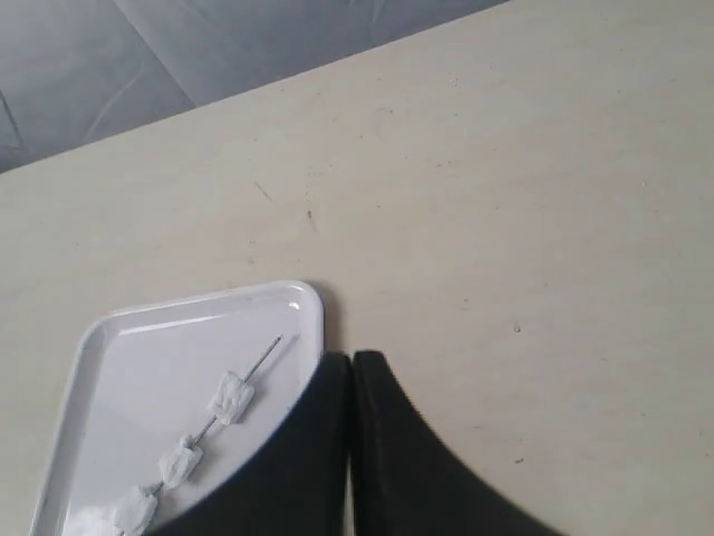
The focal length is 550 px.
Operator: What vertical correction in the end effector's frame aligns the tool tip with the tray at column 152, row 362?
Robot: The up/down move of the end effector in its own frame that lines it up with the tray at column 152, row 362 is 15.0 cm down.
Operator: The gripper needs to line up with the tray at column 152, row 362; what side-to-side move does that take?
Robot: Centering the tool tip on the tray at column 152, row 362 calls for a sideways translation of 14.5 cm left.
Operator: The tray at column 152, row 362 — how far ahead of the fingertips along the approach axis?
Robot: The fingertips would draw level with the tray at column 152, row 362 after a forward move of 24.9 cm.
